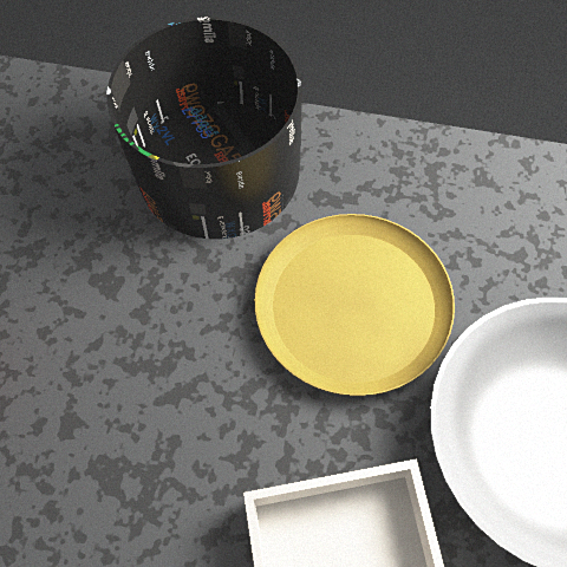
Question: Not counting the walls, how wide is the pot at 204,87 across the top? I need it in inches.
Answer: Around 4.7 inches.

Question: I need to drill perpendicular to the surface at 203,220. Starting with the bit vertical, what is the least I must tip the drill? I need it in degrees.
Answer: Around 88 degrees.

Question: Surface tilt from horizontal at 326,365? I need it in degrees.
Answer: Around 0 degrees.

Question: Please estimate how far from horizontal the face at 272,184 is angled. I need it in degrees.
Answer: Around 89 degrees.

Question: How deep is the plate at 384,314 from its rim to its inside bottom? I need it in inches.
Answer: Around 0.4 inches.

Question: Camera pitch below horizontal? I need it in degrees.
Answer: Around 64 degrees.

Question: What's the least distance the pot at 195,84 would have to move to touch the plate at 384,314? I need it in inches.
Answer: Around 0.9 inches.

